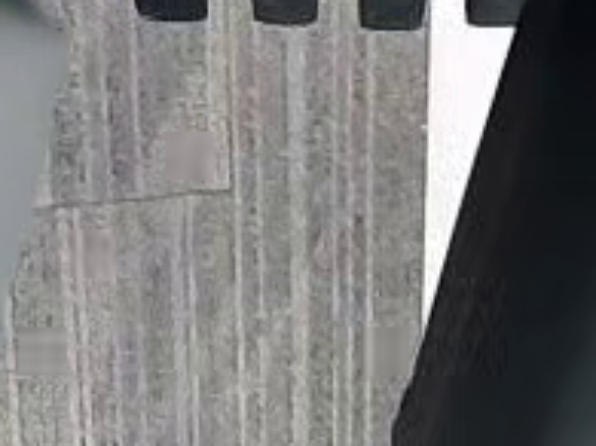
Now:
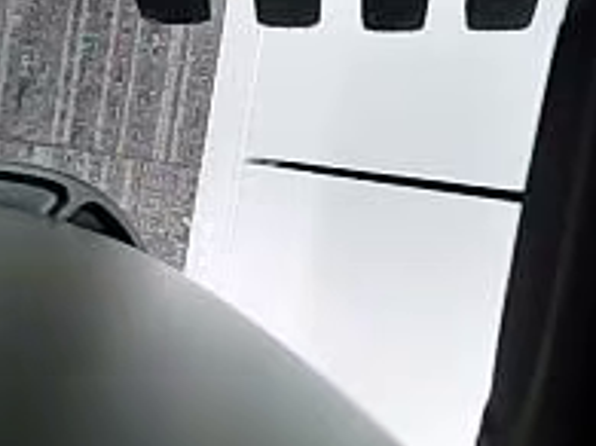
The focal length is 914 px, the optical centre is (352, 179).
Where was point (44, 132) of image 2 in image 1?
out of view
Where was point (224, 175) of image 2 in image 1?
out of view
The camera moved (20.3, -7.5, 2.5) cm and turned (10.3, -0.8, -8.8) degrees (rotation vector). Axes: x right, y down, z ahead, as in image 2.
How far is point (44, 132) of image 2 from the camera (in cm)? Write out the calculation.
Same point in image 1: out of view, so can't triangulate
Estimated depth ~ 59.1 cm
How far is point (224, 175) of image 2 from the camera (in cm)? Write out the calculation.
Same point in image 1: out of view, so can't triangulate
Estimated depth ~ 60.9 cm
